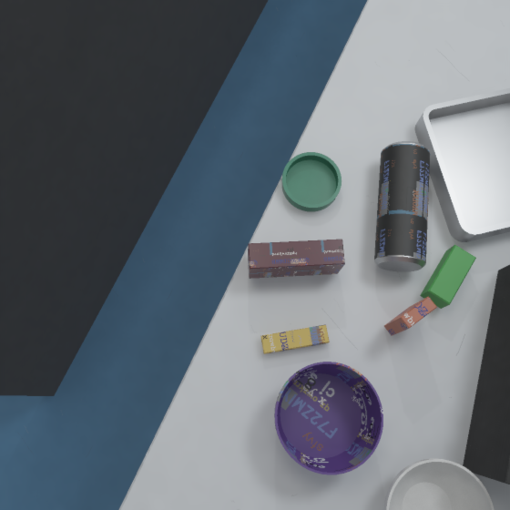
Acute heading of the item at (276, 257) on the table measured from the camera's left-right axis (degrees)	3°
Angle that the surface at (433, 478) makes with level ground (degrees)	36°
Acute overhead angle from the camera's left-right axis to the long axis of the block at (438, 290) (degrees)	57°
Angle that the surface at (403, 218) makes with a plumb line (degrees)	79°
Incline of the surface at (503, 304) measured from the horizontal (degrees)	90°
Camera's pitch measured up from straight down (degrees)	14°
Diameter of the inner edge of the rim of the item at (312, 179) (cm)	6 cm
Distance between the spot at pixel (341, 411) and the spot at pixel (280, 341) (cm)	9 cm
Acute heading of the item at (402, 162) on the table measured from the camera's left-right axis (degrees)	84°
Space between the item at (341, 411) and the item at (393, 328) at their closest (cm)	6 cm
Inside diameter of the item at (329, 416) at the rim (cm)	10 cm
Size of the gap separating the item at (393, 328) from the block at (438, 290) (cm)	2 cm
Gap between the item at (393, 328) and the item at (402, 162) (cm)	4 cm
